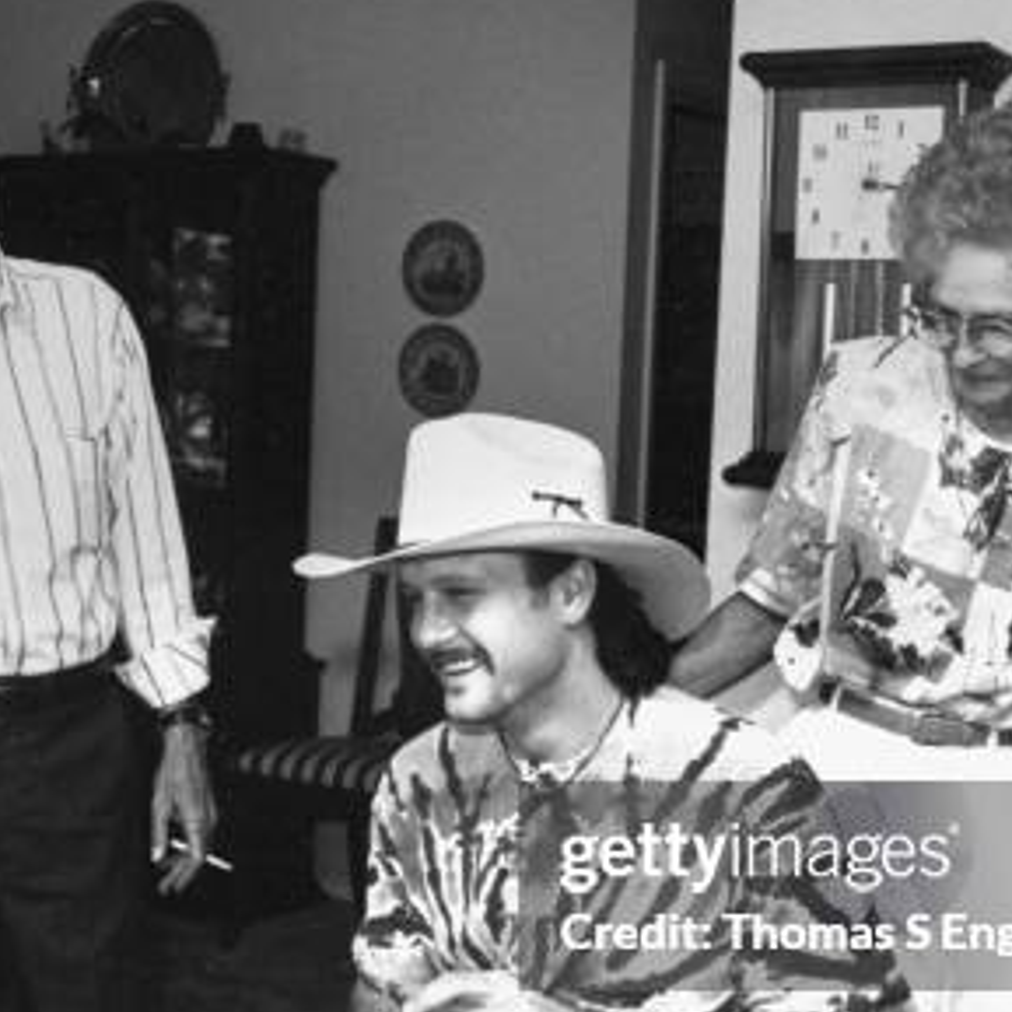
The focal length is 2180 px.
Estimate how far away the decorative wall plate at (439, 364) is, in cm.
596.9
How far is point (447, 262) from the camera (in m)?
5.95
